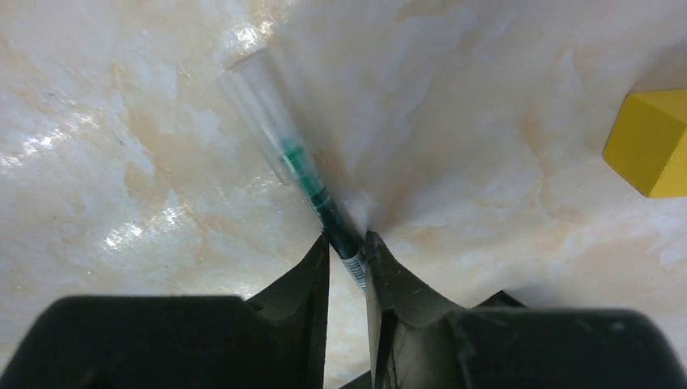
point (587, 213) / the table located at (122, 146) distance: 18.3 centimeters.
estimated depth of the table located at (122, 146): 12.5 centimeters.
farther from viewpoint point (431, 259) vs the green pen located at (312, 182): Point (431, 259).
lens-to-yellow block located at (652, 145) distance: 10.4 centimeters.
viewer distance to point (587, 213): 14.3 centimeters.
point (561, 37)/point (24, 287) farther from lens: Point (24, 287).
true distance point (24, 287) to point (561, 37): 25.3 centimeters.
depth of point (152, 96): 11.4 centimeters.
